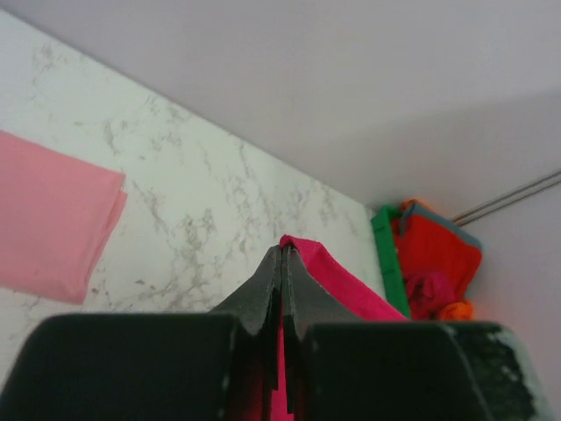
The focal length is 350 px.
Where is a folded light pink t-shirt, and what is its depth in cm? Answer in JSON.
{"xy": [48, 215], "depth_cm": 45.4}
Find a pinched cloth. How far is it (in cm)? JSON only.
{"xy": [337, 276], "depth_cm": 15.8}
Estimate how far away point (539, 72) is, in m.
0.643
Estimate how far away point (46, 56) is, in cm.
58.2
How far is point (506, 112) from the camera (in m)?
0.719
